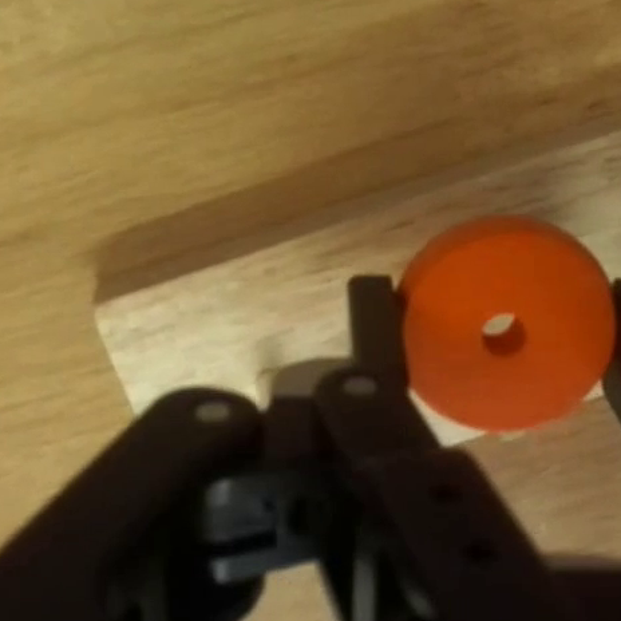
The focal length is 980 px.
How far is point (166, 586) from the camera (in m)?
0.102
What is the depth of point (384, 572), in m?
0.097
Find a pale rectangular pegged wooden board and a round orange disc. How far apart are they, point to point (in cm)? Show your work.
Pale rectangular pegged wooden board: at (240, 317), depth ≈ 19.0 cm
Round orange disc: at (507, 388), depth ≈ 15.8 cm
Offset in the image plane ≈ 4.7 cm
Depth offset = 19.0 - 15.8 = 3.2 cm
Distance = sqrt(offset in the image plane^2 + depth offset^2) = sqrt(4.7^2 + 3.2^2) = 5.7 cm
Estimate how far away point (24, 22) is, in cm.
17.5
